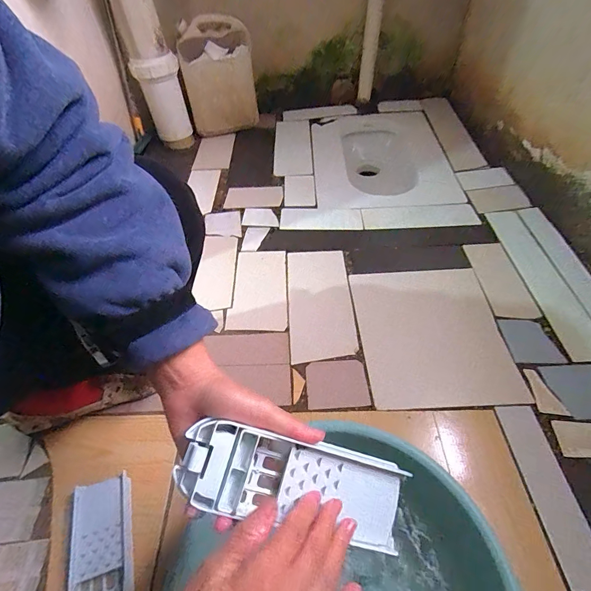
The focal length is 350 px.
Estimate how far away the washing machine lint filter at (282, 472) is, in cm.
28.9
